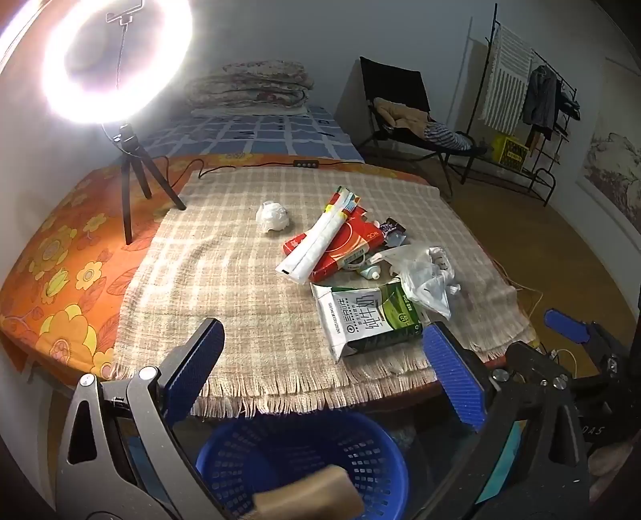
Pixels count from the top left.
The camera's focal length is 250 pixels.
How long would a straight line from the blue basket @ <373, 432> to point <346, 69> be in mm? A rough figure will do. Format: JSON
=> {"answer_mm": 2004}
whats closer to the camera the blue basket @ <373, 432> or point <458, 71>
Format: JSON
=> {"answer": "blue basket @ <373, 432>"}
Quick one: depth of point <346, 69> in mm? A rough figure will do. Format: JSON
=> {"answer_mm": 1462}
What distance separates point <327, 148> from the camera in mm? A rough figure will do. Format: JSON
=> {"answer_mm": 835}
